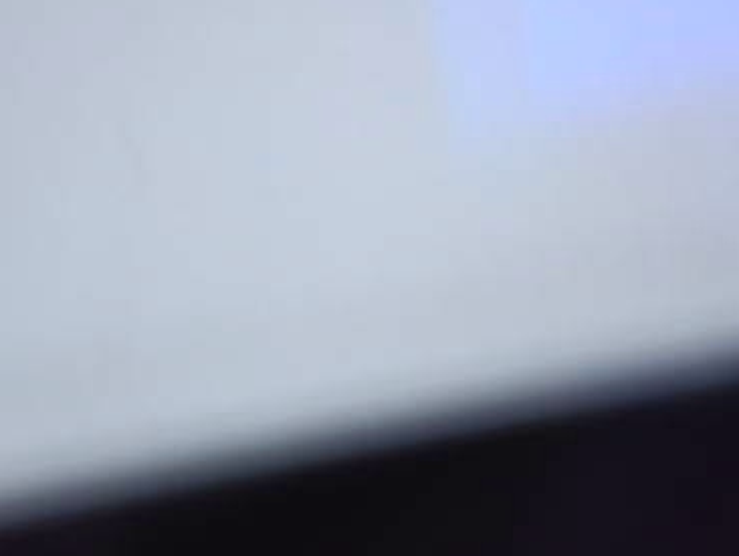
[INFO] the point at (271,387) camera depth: 44.4 cm.
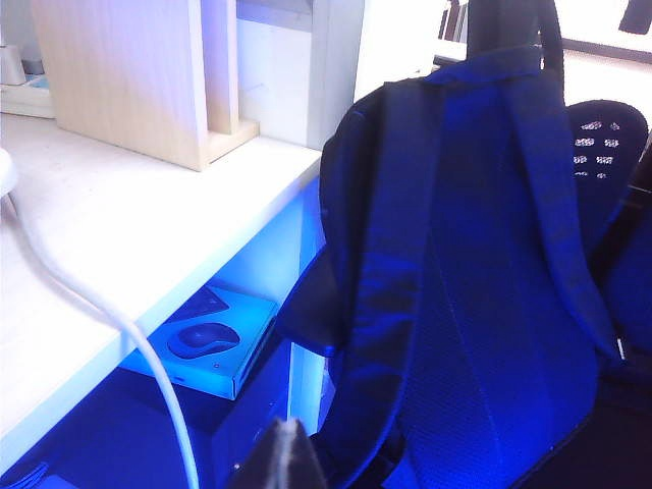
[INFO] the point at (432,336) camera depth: 45.7 cm.
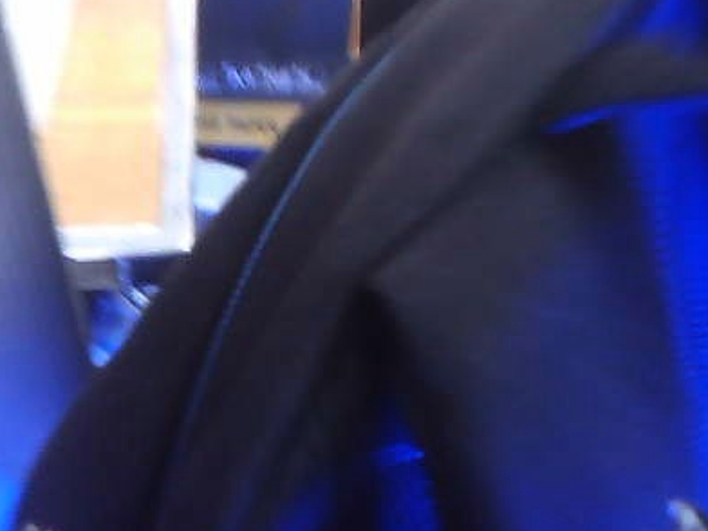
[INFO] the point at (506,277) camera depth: 13.6 cm.
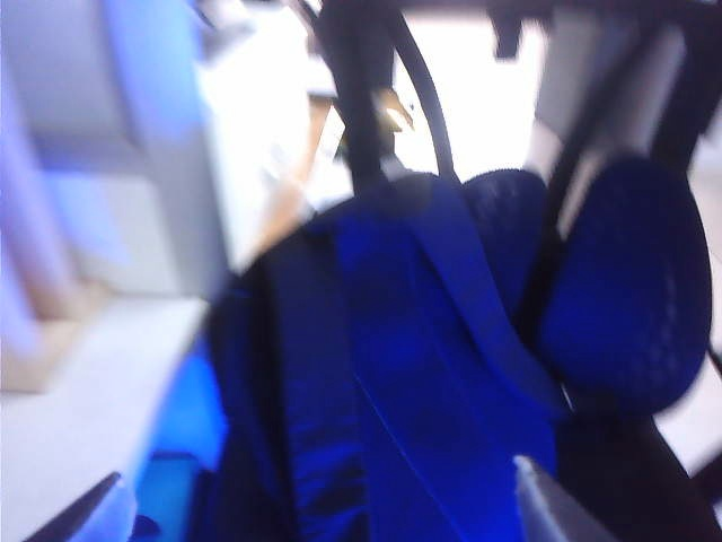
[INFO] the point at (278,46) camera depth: 76.6 cm.
